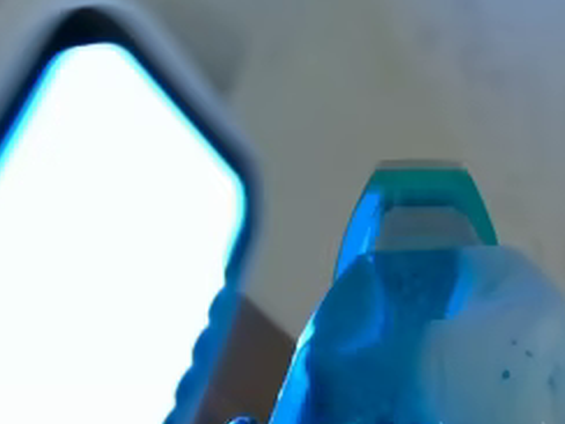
Please report the distance between the lens and point x=1, y=223. I need it in inches. A rough figure will do.
5

In this picture, how far from the camera is point x=464, y=330, in inches? A rough figure will do.
3

Tell me if point x=255, y=207 is farther away than point x=105, y=149. Answer yes or no.
Yes.

